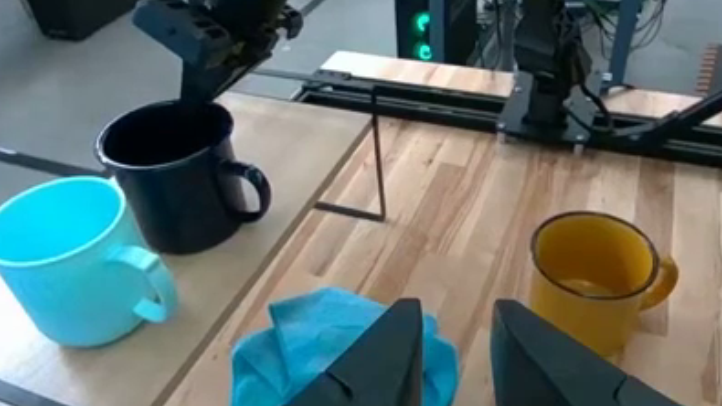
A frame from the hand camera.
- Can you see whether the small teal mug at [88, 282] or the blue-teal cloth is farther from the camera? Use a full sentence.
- Between the small teal mug at [88, 282] and the blue-teal cloth, the object deeper in the scene is the blue-teal cloth.
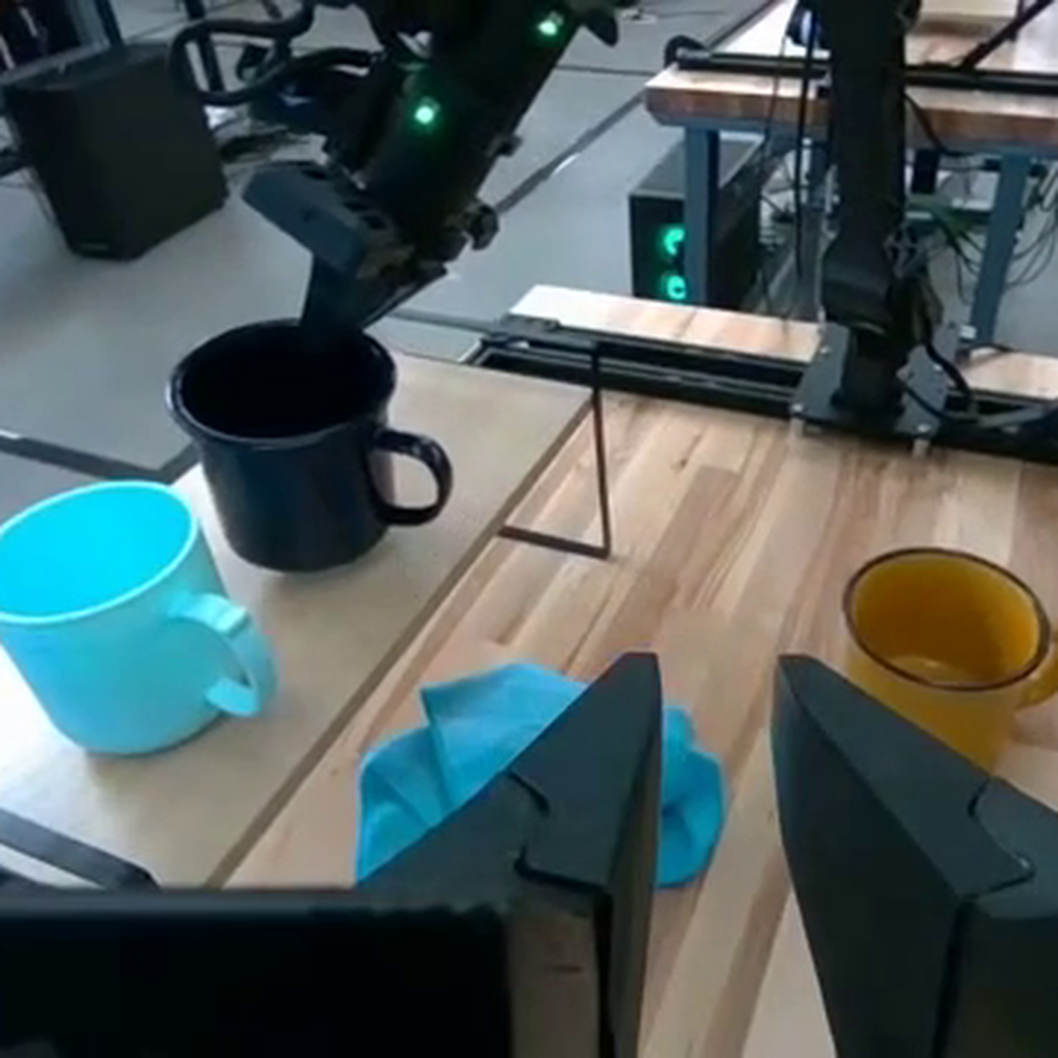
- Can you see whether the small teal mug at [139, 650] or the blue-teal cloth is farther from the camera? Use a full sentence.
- Between the small teal mug at [139, 650] and the blue-teal cloth, the object deeper in the scene is the blue-teal cloth.
